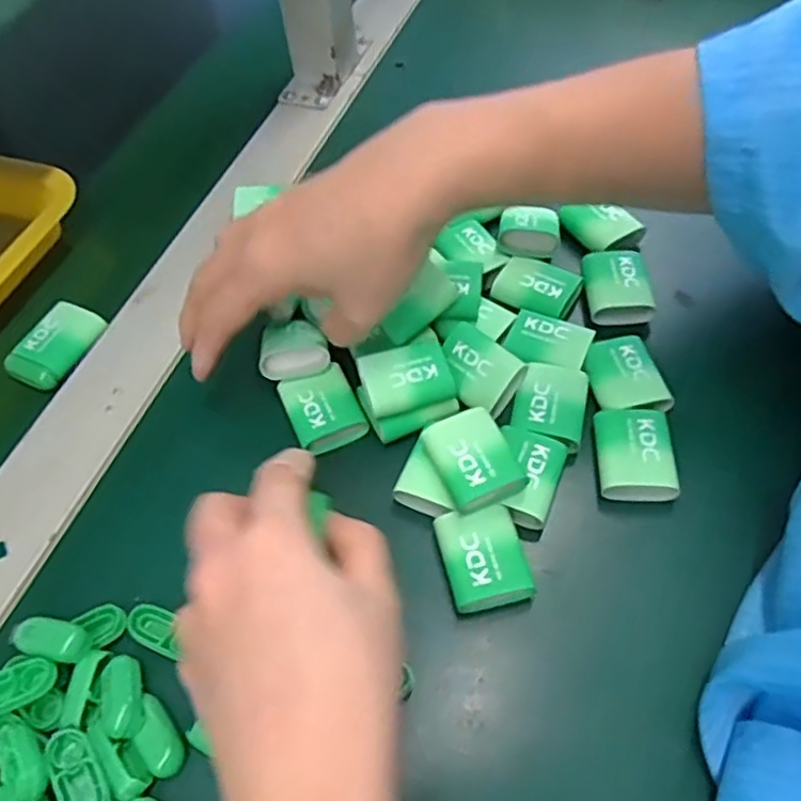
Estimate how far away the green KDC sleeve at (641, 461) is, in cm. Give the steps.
Edge pixels: (636, 409), (636, 502)
Physical size ≈ 4.5 cm
Apparent size = 502 - 409 = 93 px
Focal length ≈ 690 px
Depth = focal length · physical size / apparent size = 690 · 4.5 / 93 = 33.4 cm
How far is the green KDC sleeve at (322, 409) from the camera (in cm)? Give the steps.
Edge pixels: (307, 377), (338, 448)
Physical size ≈ 4.0 cm
Apparent size = √((338 - 307)² + (448 - 377)²) = 77 px
Depth = focal length · physical size / apparent size = 690 · 4.0 / 77 = 35.8 cm
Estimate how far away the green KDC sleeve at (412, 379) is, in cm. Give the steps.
Edge pixels: (361, 390), (448, 366)
Physical size ≈ 4.5 cm
Apparent size = √((448 - 361)² + (390 - 366)²) = 90 px
Depth = focal length · physical size / apparent size = 690 · 4.5 / 90 = 34.5 cm
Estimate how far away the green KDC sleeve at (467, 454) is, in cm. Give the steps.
Edge pixels: (451, 416), (496, 502)
Physical size ≈ 4.4 cm
Apparent size = √((496 - 451)² + (502 - 416)²) = 97 px
Depth = focal length · physical size / apparent size = 690 · 4.4 / 97 = 31.3 cm
